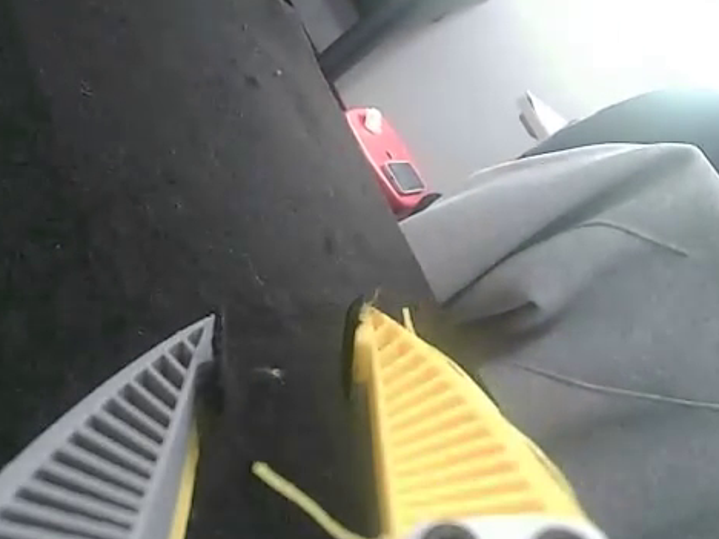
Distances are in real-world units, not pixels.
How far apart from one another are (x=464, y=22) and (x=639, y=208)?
203.3cm

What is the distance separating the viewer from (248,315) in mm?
320

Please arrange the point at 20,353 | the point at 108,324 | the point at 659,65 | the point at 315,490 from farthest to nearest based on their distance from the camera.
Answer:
the point at 659,65 > the point at 315,490 > the point at 108,324 > the point at 20,353

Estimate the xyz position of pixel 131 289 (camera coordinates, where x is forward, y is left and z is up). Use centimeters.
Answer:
(26.9, 8.9, -0.8)

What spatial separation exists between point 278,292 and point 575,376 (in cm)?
39.3

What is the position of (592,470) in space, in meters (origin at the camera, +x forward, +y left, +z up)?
(0.664, -0.210, -0.181)

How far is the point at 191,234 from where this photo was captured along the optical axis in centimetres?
31.5

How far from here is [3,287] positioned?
223 mm

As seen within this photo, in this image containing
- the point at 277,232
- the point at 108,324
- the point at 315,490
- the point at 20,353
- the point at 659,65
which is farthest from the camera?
the point at 659,65

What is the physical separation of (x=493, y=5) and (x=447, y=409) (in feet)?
8.370

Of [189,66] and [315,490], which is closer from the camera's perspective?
[315,490]

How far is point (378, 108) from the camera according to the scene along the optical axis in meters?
2.626

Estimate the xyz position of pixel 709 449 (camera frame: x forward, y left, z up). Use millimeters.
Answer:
(627, -294, -151)

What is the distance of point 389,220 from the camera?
504mm

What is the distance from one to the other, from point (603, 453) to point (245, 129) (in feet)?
1.494

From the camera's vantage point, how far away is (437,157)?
2.557 meters

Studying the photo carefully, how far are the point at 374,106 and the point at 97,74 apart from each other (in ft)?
7.808

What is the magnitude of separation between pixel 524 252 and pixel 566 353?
98mm

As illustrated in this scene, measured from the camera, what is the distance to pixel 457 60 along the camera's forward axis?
2498 millimetres

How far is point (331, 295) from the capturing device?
38.8cm

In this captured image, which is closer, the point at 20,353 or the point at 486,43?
the point at 20,353

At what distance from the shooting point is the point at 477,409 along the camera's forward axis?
4.23 inches
